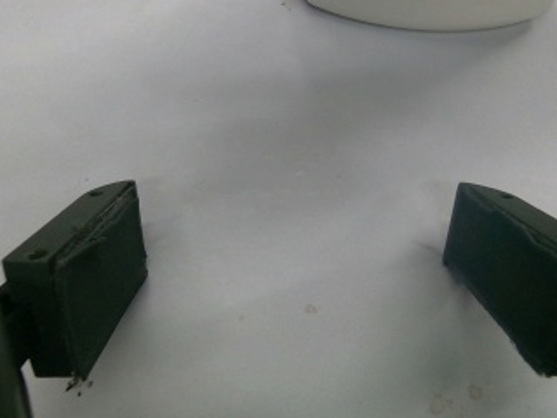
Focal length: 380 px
Input: When you look at this photo, can you tell me which of the two, point (437, 114) or point (40, 399), is positioned farther away from the camera that took it? Answer in a sentence.
Output: Given point (437, 114) and point (40, 399), the farther one from the lens is point (437, 114).
Input: When you look at this photo, can you tell me which of the two, point (514, 152) or point (199, 394), is positioned farther away from the camera that took it? Answer in a sentence.
Output: Given point (514, 152) and point (199, 394), the farther one from the lens is point (514, 152).
Input: When you look at this photo, can you tell me which of the two, point (174, 373) or point (512, 319), is positioned farther away from the camera that took it? Answer in a sentence.
Output: Given point (174, 373) and point (512, 319), the farther one from the lens is point (174, 373).
Input: From the camera, how far is point (103, 368)? Answer in a sentence.
Output: Point (103, 368) has a depth from the camera of 9.0 cm.
Input: Roughly how far is point (512, 319) from point (514, 152) in the actual scene? Answer in a sentence.
Output: Between point (512, 319) and point (514, 152), the distance is 7.0 cm.
